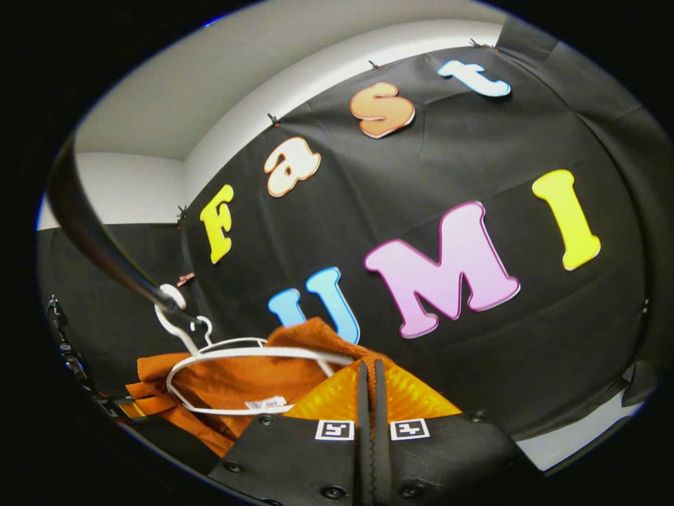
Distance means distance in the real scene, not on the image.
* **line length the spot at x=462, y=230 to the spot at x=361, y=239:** 26 cm
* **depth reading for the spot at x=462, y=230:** 48 cm
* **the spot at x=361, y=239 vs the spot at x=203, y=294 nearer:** the spot at x=361, y=239
